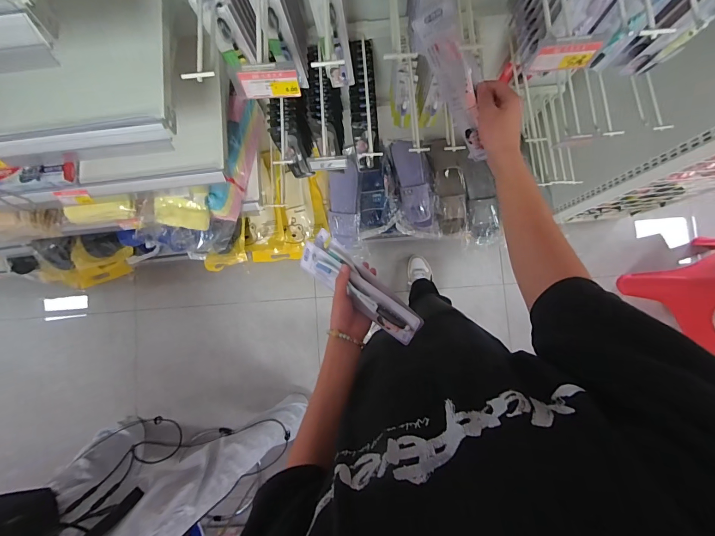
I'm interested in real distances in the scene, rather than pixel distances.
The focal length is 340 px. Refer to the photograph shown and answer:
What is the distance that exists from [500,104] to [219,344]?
1.472m

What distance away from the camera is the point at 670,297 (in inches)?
49.28

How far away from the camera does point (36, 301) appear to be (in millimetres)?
2074

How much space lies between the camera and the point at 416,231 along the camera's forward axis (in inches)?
53.15

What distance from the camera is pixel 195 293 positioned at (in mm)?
1519

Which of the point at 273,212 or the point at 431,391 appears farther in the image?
the point at 273,212

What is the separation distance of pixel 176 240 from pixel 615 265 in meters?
1.850

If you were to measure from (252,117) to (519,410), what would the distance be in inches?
36.01

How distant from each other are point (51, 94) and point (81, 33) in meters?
0.113

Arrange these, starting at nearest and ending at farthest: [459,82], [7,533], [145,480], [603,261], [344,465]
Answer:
[344,465] → [459,82] → [7,533] → [145,480] → [603,261]

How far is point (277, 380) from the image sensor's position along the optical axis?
5.118 ft

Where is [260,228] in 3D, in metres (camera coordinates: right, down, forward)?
(-0.358, -0.146, 1.268)

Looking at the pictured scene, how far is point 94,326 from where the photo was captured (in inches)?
68.47

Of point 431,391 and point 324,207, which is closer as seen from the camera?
point 431,391

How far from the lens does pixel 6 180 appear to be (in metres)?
0.694

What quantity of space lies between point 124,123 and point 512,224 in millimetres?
730

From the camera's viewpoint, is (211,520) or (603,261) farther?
(603,261)

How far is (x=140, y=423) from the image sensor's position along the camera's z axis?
1.403m

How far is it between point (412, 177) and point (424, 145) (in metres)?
0.127

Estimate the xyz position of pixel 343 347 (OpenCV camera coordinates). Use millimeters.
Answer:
(-22, 122, 527)

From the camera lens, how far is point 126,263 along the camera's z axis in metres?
1.334

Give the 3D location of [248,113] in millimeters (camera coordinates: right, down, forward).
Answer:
(-281, -397, 882)

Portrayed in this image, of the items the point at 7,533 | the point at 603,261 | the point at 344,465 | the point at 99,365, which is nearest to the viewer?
the point at 344,465
